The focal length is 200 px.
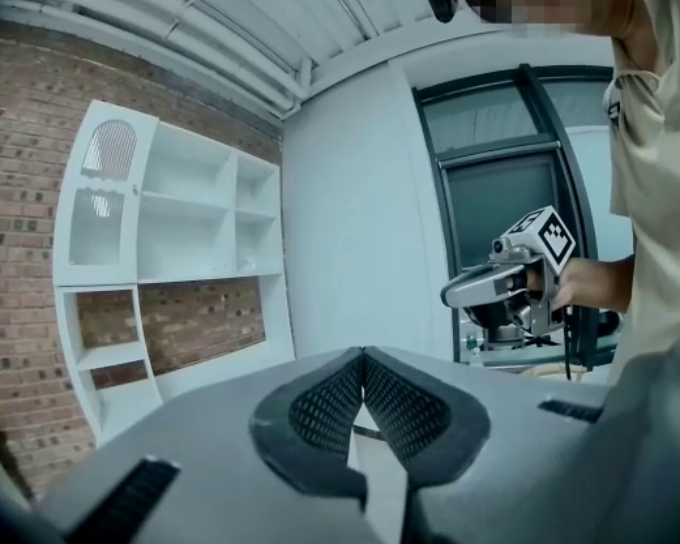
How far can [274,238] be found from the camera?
1119 millimetres

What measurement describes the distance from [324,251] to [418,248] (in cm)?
61.9

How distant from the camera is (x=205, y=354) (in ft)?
3.255

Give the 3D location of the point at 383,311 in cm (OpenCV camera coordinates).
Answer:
(25.0, 23.3, 113.6)

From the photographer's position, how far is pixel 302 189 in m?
1.414

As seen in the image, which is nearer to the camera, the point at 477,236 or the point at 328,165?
the point at 477,236

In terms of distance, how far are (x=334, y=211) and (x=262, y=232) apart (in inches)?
18.81

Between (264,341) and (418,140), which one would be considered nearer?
(418,140)

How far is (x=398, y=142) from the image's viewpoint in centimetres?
100.5

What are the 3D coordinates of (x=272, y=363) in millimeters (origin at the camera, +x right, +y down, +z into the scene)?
(-395, 532, 1088)

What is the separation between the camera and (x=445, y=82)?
3.318 feet

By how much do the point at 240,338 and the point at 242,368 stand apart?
0.746 feet

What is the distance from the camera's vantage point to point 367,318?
1191 mm

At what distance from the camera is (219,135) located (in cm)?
106.5

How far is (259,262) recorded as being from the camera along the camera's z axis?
1.187 metres

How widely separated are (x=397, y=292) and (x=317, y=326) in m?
0.638

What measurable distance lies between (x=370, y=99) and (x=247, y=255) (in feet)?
4.410

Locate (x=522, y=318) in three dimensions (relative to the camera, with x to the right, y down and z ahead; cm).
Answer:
(24.1, 6.9, 20.0)

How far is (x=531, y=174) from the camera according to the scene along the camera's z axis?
84.9 centimetres

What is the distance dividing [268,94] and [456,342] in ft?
7.040

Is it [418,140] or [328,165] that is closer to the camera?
[418,140]
